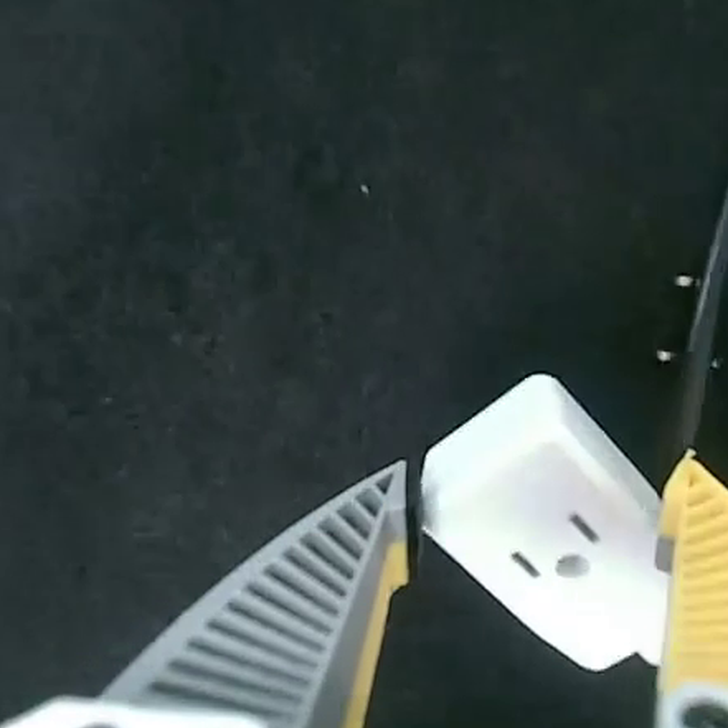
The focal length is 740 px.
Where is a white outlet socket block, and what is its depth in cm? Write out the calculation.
Location: (540, 509)
Opposite edges: (498, 598), (637, 471)
Apparent size = √((637 − 498)² + (598 − 471)²) = 188 px
Real size ≈ 3.2 cm
Distance = focal length × real size / apparent size = 740 × 3.2 / 188 = 12.6 cm
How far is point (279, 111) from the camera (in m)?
0.119
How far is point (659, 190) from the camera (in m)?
0.123
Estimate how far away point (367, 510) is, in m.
0.117
